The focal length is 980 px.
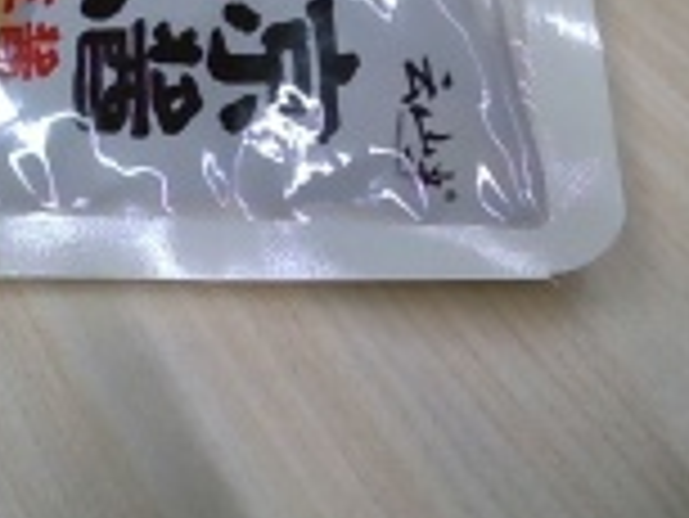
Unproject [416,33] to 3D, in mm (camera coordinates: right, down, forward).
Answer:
(9, -30, 129)

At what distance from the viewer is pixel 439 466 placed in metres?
0.119

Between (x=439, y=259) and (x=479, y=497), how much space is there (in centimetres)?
3.0

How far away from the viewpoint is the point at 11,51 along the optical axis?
0.127 m

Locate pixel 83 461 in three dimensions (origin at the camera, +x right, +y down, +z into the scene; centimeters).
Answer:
(-3.2, 2.5, 11.9)

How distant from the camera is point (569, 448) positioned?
0.394ft

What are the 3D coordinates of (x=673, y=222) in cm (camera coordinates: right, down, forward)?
(4.4, -0.5, 13.3)

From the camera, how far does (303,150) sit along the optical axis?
12.6 cm

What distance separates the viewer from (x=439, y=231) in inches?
4.94

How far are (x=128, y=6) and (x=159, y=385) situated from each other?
5.0cm

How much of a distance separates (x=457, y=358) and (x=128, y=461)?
0.043m

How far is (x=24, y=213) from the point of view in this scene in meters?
0.128

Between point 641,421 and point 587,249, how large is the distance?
0.87 inches

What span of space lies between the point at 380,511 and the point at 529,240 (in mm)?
38

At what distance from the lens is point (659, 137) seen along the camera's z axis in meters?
0.139

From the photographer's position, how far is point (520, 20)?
13.6cm

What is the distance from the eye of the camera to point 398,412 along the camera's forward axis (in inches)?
4.80
